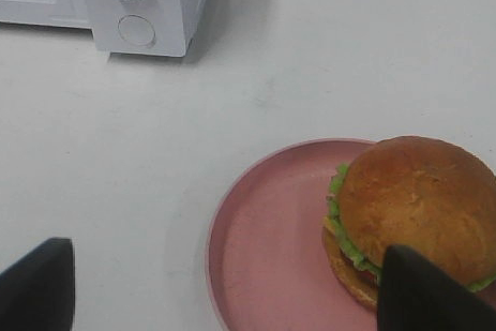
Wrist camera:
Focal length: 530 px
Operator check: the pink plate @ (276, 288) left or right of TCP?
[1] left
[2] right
[2] right

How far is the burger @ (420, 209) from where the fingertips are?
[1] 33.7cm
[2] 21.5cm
[2] 21.5cm

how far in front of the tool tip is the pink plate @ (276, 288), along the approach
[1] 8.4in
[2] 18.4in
[1] 8.4in

